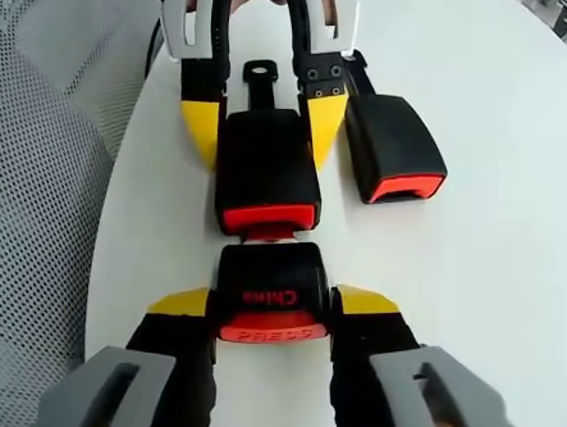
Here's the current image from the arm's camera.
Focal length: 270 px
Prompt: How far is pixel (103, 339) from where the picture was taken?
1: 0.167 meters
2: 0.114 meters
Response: 2: 0.114 meters

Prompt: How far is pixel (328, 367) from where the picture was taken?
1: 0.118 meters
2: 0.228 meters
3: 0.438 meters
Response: 1: 0.118 meters

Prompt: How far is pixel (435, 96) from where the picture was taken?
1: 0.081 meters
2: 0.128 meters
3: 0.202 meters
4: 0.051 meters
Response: 3: 0.202 meters

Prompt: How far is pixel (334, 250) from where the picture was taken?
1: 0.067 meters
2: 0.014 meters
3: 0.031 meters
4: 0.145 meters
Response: 4: 0.145 meters

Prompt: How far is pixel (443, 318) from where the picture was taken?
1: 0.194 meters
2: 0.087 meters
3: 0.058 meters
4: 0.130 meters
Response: 4: 0.130 meters

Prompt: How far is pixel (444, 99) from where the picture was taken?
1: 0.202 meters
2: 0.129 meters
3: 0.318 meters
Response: 1: 0.202 meters

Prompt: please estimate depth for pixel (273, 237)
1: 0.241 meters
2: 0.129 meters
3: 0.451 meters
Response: 2: 0.129 meters

